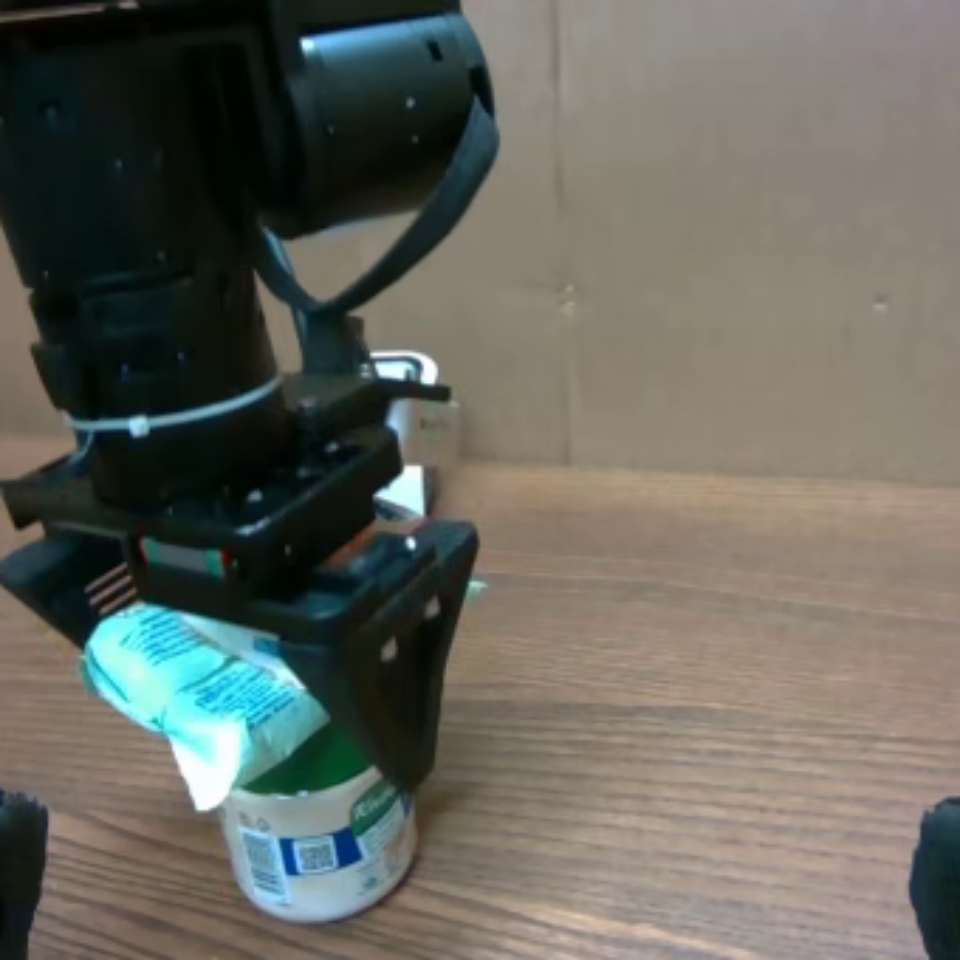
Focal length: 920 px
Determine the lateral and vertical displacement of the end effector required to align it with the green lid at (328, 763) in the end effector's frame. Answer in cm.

Left: 4.8cm / down: 11.9cm

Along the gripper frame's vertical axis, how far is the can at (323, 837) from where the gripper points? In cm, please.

Down: 14.8cm

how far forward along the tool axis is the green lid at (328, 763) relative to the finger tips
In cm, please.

15.2cm

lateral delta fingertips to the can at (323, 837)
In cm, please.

Left: 5.1cm

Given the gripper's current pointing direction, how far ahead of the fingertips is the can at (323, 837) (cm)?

15.0cm

